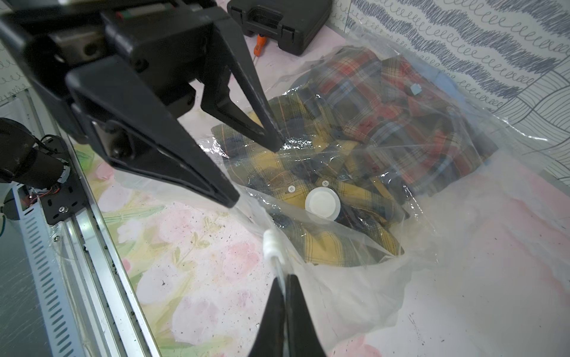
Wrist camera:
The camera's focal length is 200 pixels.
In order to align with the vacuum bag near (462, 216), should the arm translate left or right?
right
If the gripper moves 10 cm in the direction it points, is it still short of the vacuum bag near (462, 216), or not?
yes
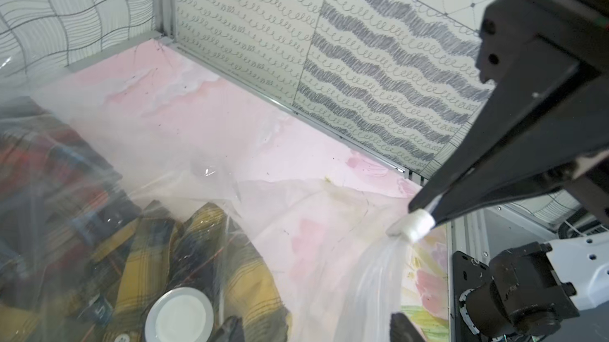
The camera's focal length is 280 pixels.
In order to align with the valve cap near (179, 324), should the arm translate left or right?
left
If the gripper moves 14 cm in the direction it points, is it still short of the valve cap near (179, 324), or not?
no
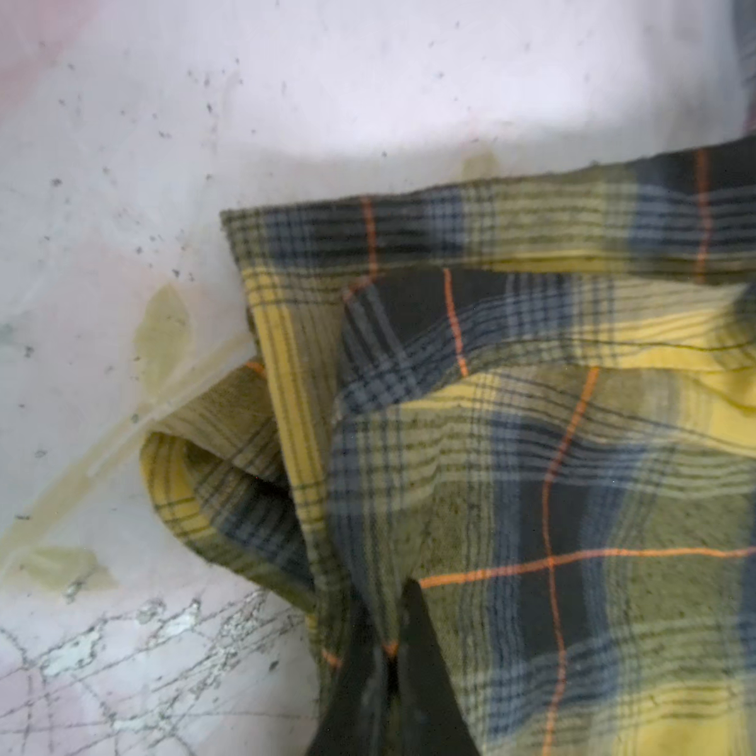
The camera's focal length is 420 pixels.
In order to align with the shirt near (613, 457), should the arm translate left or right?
right
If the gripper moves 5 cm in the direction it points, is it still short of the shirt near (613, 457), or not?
no
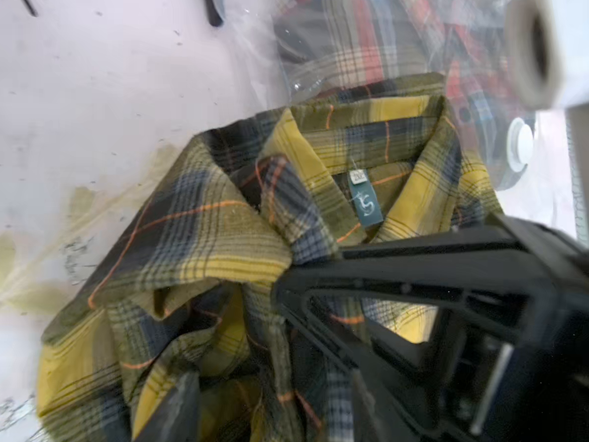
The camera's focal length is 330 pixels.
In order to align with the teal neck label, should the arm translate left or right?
right
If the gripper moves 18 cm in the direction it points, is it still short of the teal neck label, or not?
no
